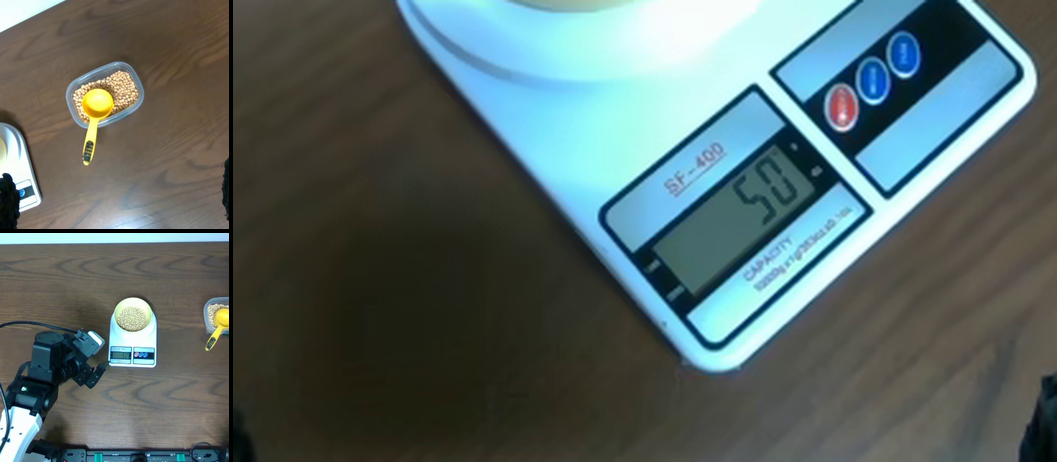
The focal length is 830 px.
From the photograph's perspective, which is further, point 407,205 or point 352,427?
point 407,205

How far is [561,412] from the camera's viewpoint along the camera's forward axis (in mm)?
259

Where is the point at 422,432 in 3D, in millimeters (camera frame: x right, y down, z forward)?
(-68, 61, 259)

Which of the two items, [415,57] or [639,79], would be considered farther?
[415,57]

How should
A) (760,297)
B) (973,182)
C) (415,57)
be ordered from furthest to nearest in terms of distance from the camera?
(415,57)
(973,182)
(760,297)

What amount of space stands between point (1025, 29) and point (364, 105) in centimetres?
23.8

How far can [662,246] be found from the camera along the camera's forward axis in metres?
0.253

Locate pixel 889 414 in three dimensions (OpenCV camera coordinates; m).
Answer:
(0.074, 0.055, 0.256)

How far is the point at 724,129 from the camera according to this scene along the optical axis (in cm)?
26.2

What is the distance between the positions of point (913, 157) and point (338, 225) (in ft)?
0.624

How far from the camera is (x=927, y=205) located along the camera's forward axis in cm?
27.4

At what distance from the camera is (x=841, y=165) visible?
262 millimetres

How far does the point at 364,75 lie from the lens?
29.6 cm

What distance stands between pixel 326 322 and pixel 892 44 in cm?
20.6

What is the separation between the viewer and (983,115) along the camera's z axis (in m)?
0.266

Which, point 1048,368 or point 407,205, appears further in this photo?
point 407,205

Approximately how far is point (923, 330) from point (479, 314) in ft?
0.458

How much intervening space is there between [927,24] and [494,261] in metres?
0.164

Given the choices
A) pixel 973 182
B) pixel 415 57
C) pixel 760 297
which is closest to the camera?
pixel 760 297

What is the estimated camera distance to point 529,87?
0.265 metres

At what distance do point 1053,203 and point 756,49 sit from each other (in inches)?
4.32

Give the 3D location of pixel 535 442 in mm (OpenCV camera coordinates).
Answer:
(-33, 63, 257)

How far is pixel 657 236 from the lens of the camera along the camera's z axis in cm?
25.4
